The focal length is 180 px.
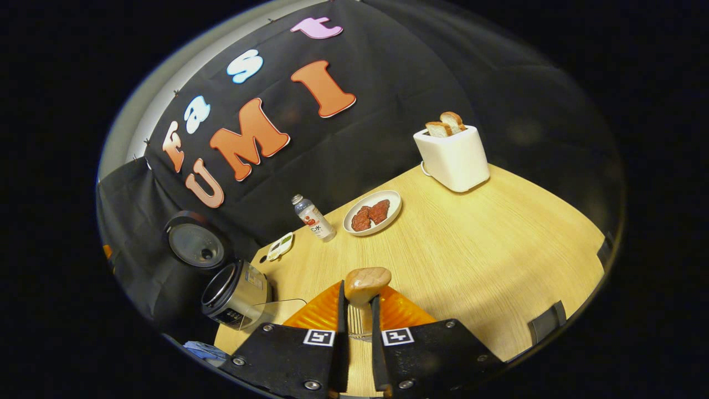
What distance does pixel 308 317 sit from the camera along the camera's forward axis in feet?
0.27

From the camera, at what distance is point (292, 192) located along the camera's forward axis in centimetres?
77.6

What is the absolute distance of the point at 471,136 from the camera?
0.967 feet

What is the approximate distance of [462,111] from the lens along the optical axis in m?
0.56

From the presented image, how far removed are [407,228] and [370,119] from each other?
487 mm

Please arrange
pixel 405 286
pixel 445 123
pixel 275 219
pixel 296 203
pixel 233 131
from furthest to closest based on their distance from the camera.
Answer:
pixel 275 219, pixel 233 131, pixel 296 203, pixel 445 123, pixel 405 286

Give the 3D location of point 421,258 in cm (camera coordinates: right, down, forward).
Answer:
(12.6, 11.9, 30.6)

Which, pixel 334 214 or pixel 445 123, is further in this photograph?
pixel 334 214

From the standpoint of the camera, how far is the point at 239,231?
0.91 metres

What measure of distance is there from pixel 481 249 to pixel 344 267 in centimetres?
31.2

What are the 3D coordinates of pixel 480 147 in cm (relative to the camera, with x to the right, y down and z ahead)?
(28.3, -14.4, 31.0)

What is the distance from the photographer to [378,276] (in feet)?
0.35

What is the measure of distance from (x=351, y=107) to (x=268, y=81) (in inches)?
15.62

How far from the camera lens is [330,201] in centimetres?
79.9

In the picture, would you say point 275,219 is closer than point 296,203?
No

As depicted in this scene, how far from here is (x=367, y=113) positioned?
1.983ft

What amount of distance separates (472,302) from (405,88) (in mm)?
769

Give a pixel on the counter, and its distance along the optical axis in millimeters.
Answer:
[476, 244], 253 millimeters
